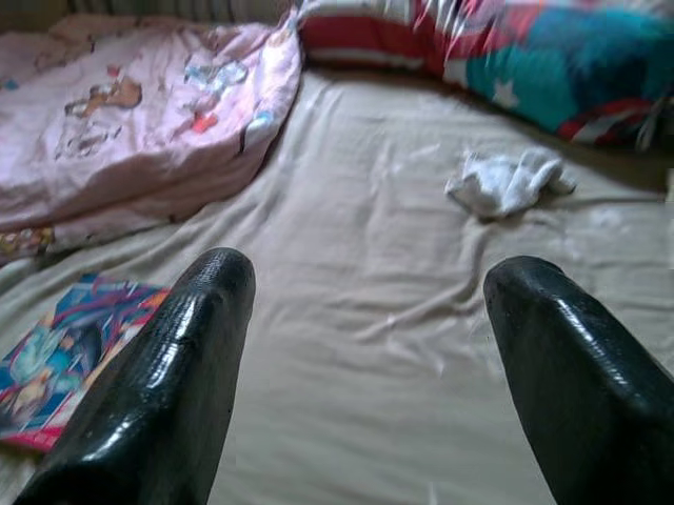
**Question:** At what distance from the camera does the striped bolster at [504, 54] appear? [centimetres] Answer in a sentence.
**Answer:** Its depth is about 75.5 cm.

**Question:** distance from camera to point [272, 167]? [centimetres] Tell me briefly.
**Answer:** Close to 75.0 cm.

**Question:** What's the camera's distance to point [398, 25]? [centimetres] Answer in a sentence.
**Answer:** It's roughly 92.2 cm from the lens.

**Question:** I'd like the distance from the camera to point [91, 100]. [centimetres] Answer in a sentence.
**Answer:** Point [91, 100] sits about 97.6 cm away.

**Question:** Please compute the straight-line distance between the striped bolster at [504, 54] and point [91, 100]. [centimetres] Answer in a sentence.
**Answer:** My estimate is 89.2 cm.

**Question:** For this image, determine the depth of point [36, 130]. [centimetres] Tell me briefly.
**Answer:** Roughly 86.3 cm.

